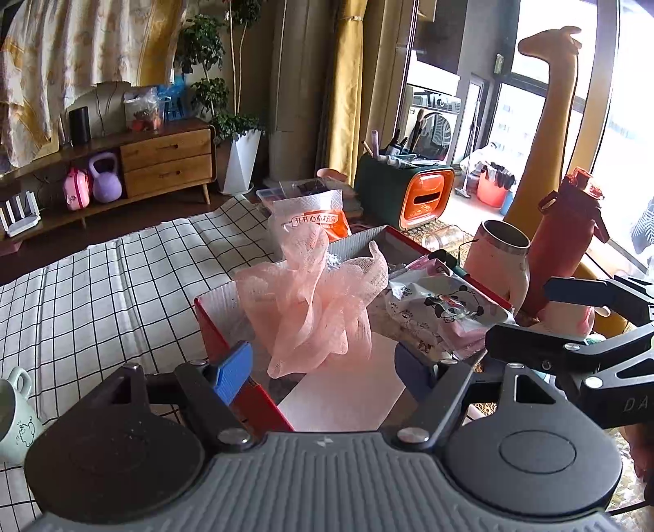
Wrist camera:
the soft panda-print pouch near (446, 311) depth (from camera) ... 260 mm
Euclidean distance the soft panda-print pouch near (446, 311) to the pink steel cup near (501, 262) ... 194 mm
d(the open red-edged box near (213, 327), the checked cloth near (102, 295)) ... 296 mm
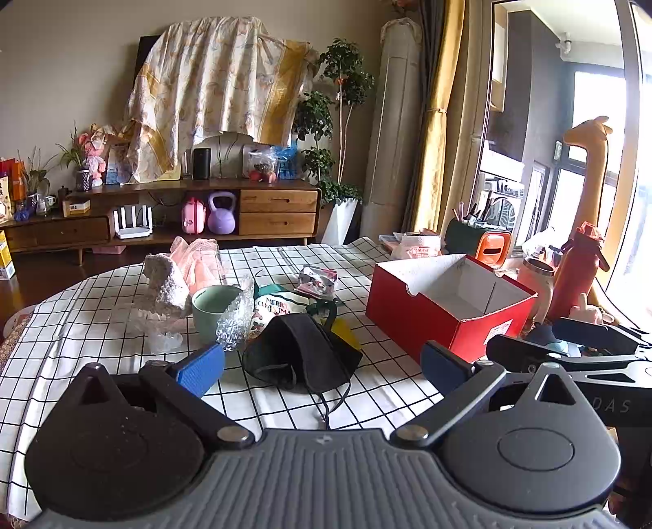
the checked bench near (102, 318) depth (from camera) ... 451 mm
Euclidean distance the spot at pixel (273, 265) to the checked bench near (102, 318) ... 422 mm
d(the spot at pixel (127, 185), the spot at pixel (355, 400)) ... 1951 mm
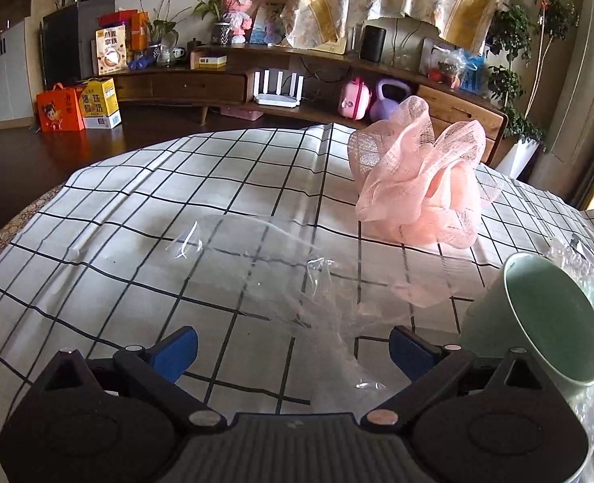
the green cup near (540, 323) depth (from camera) ... 145 mm
Euclidean distance the pink pouf near (419, 189) to the green cup near (540, 323) ... 128 mm
d(the spot at pixel (83, 107), the spot at pixel (206, 305)) ... 2021 mm
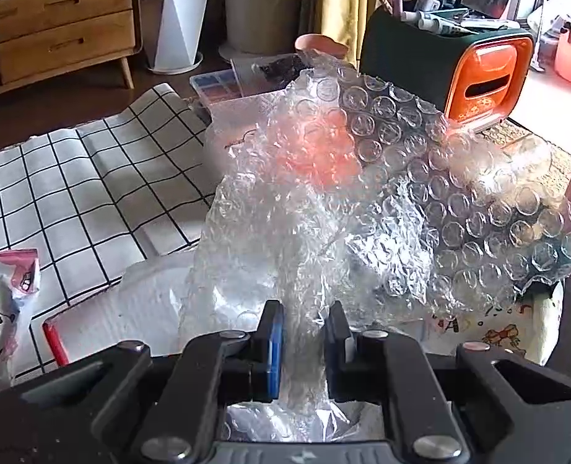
the spot at pixel (123, 181) depth (from camera) ... 452 mm
Euclidean distance the spot at pixel (570, 168) to the spot at pixel (123, 181) ... 533 mm
d(the spot at pixel (265, 10), the spot at pixel (220, 15)) ... 264 mm
